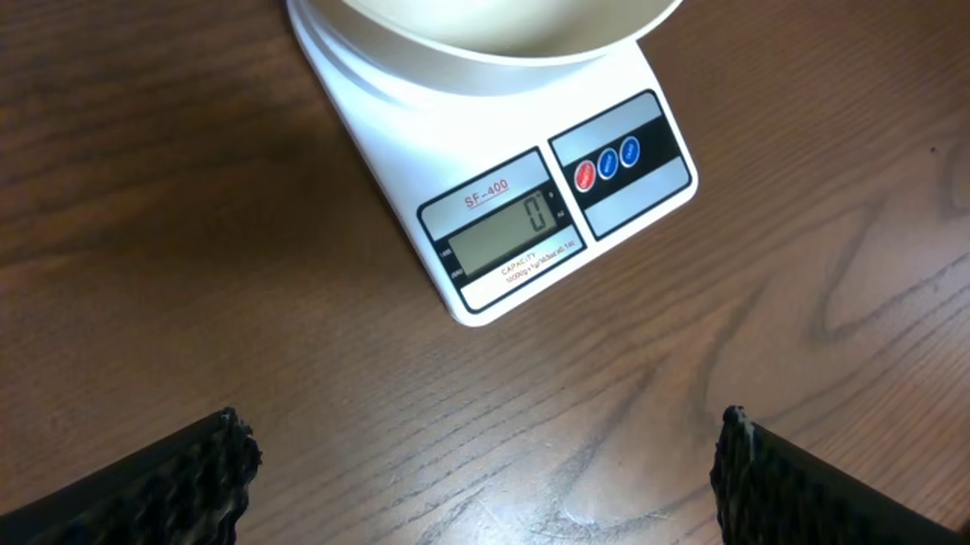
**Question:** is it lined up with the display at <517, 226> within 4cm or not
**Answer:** yes

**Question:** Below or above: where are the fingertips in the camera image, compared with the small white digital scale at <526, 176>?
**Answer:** below

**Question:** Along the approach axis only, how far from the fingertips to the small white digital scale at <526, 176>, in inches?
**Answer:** around 6.3in

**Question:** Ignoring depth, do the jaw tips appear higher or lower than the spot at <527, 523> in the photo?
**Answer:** higher

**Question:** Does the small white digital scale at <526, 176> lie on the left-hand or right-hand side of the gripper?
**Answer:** right

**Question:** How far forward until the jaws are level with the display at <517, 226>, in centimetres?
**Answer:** around 14.7cm

